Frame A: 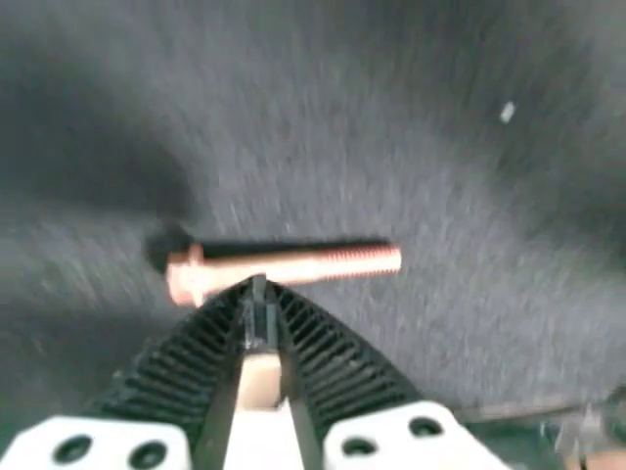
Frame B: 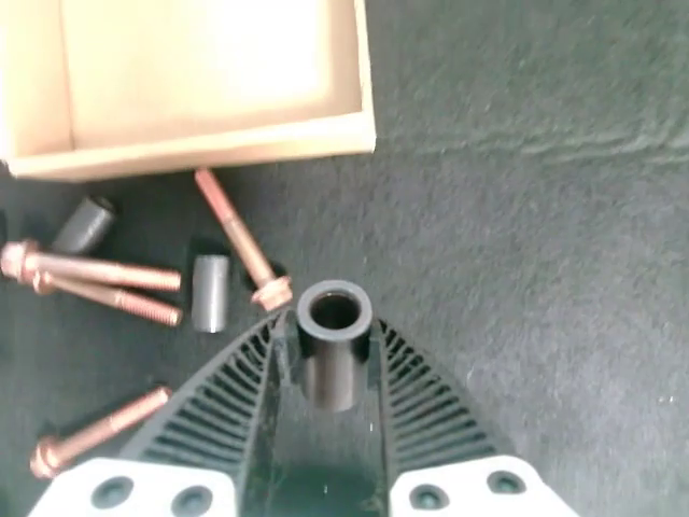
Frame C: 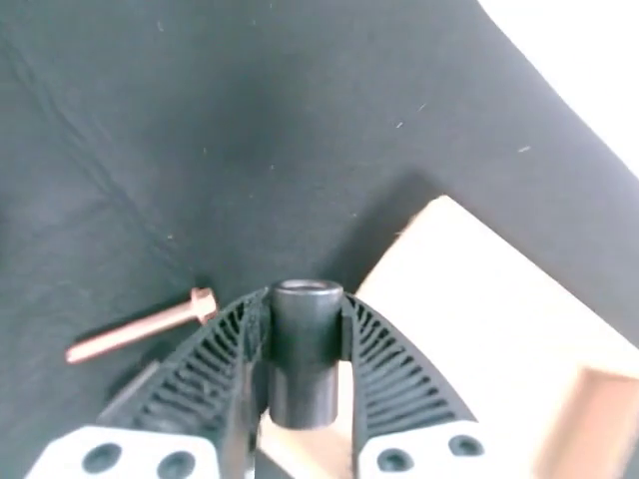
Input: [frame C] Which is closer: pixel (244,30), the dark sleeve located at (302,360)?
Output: The dark sleeve located at (302,360) is closer to the camera.
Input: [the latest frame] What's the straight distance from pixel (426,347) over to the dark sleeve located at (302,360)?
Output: My estimate is 17.1 cm.
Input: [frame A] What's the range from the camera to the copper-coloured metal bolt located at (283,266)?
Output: I'd say 15.3 cm.
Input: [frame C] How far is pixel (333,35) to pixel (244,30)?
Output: My estimate is 6.4 cm.
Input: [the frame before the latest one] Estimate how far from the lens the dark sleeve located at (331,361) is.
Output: 12.3 cm from the camera.
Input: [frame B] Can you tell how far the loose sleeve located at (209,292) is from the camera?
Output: Approximately 23.3 cm.
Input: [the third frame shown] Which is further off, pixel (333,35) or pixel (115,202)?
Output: The farther one is pixel (333,35).
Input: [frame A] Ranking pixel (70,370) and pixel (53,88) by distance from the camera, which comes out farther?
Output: Looks like pixel (70,370).
